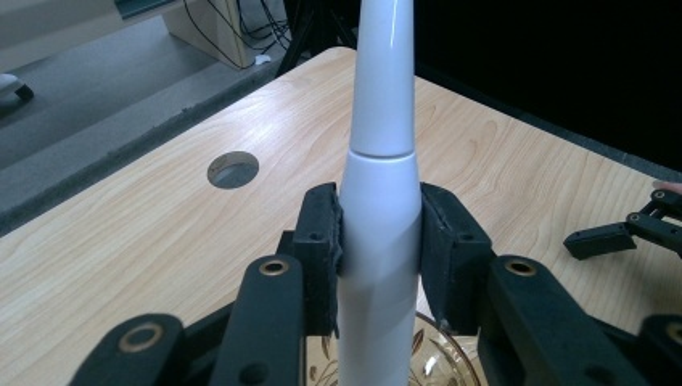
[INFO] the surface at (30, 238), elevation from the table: 0.0 cm
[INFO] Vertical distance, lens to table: 24.4 cm
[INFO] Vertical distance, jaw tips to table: 15.1 cm
